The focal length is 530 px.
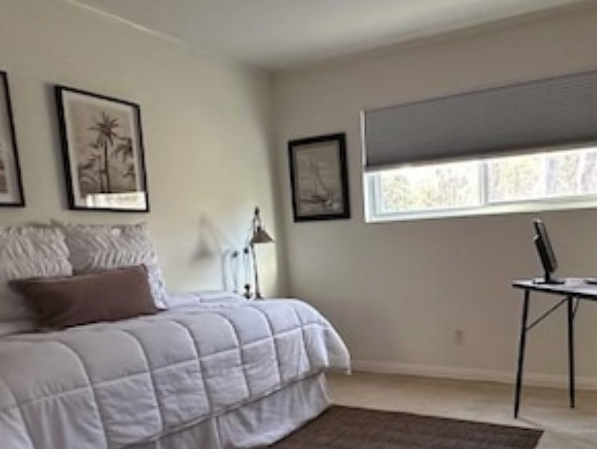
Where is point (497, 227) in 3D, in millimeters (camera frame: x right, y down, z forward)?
(1373, 21, 3517)

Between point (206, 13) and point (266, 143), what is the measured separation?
1227 millimetres

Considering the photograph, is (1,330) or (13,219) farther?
(13,219)

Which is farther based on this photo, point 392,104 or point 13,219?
point 392,104

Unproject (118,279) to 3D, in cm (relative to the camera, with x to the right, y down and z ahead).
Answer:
(-86, 30, 286)

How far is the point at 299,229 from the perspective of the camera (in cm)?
460

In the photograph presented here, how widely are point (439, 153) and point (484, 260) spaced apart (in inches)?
32.8

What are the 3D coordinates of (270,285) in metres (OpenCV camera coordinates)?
(-0.19, 0.53, 4.56)

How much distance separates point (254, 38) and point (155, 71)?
676 millimetres

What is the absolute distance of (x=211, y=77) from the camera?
4.28 meters

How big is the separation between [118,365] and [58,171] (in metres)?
1.58

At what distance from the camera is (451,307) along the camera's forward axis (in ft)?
12.2

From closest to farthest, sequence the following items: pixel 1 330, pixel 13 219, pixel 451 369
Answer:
pixel 1 330 → pixel 13 219 → pixel 451 369

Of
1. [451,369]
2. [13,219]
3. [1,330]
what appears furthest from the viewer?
[451,369]

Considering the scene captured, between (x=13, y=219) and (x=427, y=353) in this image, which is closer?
(x=13, y=219)

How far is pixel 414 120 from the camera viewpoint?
13.0 feet

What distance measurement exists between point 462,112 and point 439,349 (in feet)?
5.53

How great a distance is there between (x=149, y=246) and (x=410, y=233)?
1.78 metres

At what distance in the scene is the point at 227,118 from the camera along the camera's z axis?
14.3ft

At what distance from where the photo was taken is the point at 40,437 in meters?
1.83

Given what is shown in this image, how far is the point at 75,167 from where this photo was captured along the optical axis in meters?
3.40

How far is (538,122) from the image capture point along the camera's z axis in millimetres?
3388

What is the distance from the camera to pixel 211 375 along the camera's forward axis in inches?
94.6
